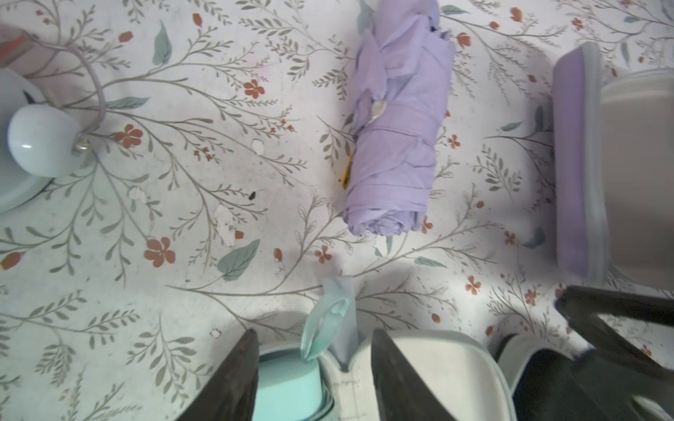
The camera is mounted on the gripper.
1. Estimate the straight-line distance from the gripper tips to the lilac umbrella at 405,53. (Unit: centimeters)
15.7
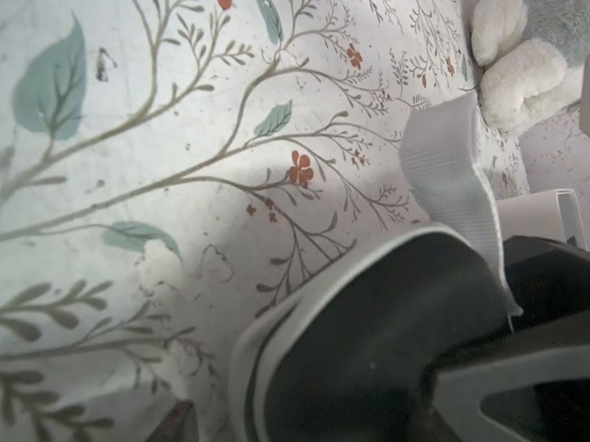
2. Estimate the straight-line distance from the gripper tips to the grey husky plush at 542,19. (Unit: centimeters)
42.9
